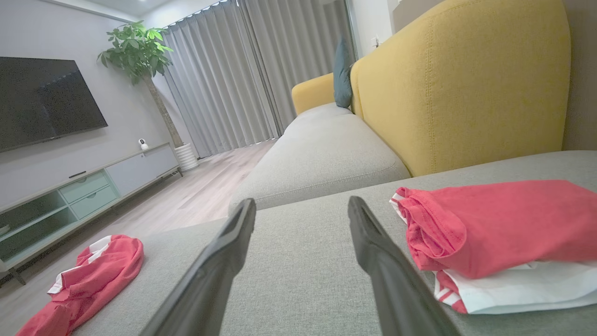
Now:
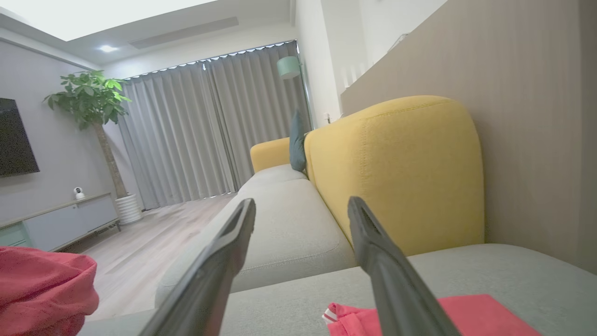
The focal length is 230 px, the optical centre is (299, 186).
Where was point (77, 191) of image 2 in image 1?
[141, 142]
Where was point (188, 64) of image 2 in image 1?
[221, 2]
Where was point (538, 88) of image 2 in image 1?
out of view
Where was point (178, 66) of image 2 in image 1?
[211, 6]
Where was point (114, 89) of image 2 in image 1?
[155, 40]
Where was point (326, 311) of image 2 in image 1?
[394, 196]
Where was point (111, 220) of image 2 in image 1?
[173, 167]
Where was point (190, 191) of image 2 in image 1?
[237, 138]
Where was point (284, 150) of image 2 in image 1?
[327, 87]
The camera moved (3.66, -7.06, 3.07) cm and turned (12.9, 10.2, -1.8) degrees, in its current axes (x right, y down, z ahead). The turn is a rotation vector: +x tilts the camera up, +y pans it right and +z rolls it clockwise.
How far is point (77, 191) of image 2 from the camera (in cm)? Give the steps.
Match in image 1: (141, 142)
Lens distortion: too large to triangulate
Depth by eye ≈ 259.2 cm
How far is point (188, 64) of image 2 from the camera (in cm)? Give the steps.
Match in image 1: (221, 2)
Lens distortion: small
Without the rotation = (221, 2) rotated by (-12.9, -10.2, 1.8) degrees = (192, 63)
Disparity in x = 192 - 188 = 4 px, too small to triangulate
Depth by eye ≈ 345.6 cm
